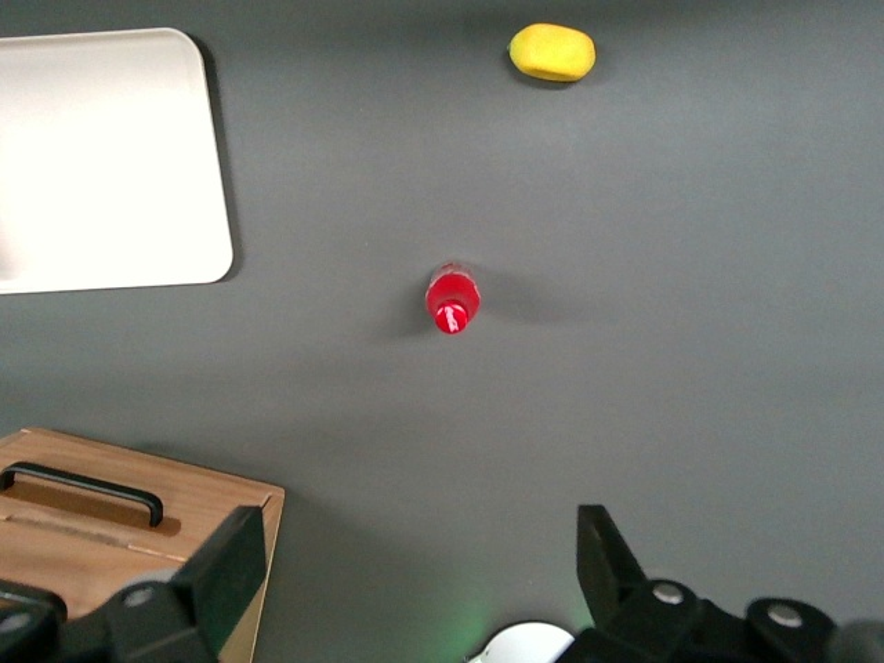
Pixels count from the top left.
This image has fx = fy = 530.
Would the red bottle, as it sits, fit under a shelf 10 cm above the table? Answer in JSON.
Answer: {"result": false}
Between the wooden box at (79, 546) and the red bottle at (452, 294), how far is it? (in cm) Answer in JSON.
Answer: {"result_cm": 43}
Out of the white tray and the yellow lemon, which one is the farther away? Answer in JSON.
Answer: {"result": "white tray"}
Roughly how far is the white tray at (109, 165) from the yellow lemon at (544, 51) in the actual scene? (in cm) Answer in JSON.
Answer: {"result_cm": 48}
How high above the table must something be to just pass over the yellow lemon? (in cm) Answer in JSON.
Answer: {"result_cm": 5}
